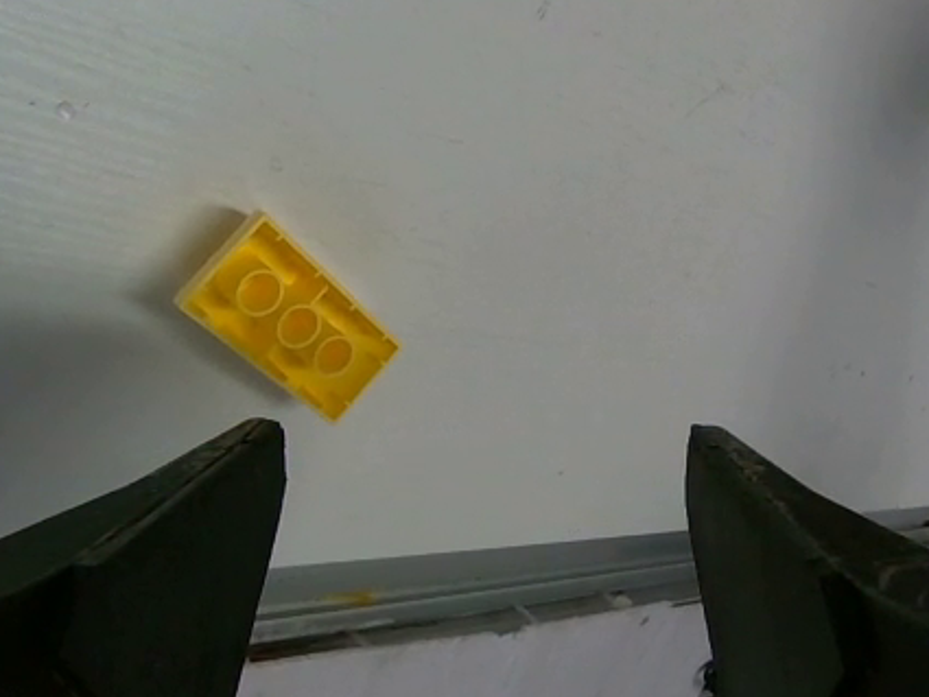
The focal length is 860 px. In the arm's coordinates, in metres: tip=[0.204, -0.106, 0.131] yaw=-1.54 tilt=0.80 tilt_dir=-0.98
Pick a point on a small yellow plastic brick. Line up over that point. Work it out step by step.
Small yellow plastic brick: pixel (287, 313)
Going straight down, the gripper lands at: (233, 268)
Error right in the image ≈ 0.013 m
Error up in the image ≈ -0.016 m
Image right, in the arm's axes = (cos(yaw), sin(yaw)) = (cos(-1.54), sin(-1.54)) = (0.031, -1.000)
Image up, in the arm's axes = (-sin(yaw), cos(yaw)) = (1.000, 0.031)
Move = error right · image right + error up · image up = 0.013 · (0.031, -1.000) + (-0.016) · (1.000, 0.031) = (-0.016, -0.013) m
Goal = tip + move = (0.204, -0.106) + (-0.016, -0.013) = (0.188, -0.119) m
Length of the move = √((-0.016)² + (-0.013)²) = 0.021 m
Lined up before the move (within 0.02 m)? 0.021 ≥ 0.02, so no
